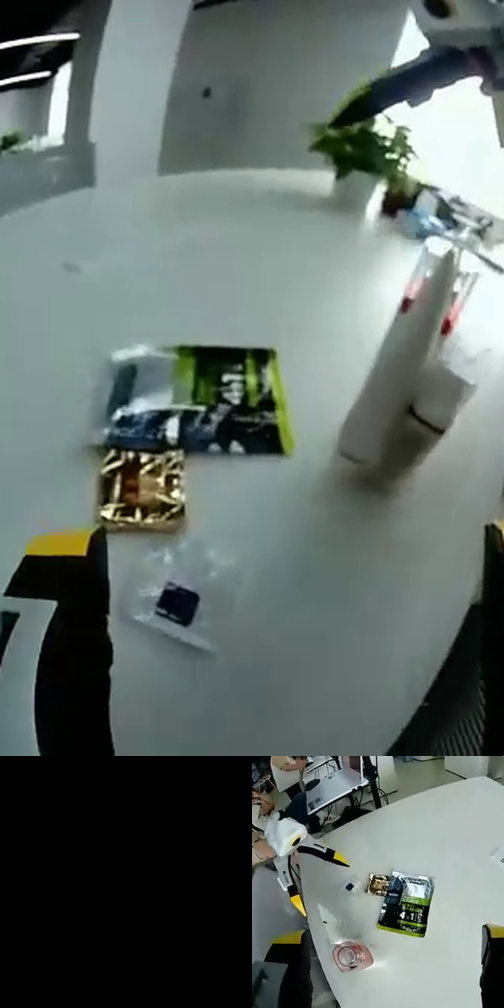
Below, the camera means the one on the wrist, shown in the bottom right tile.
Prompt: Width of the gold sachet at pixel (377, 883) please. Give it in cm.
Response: 5.4

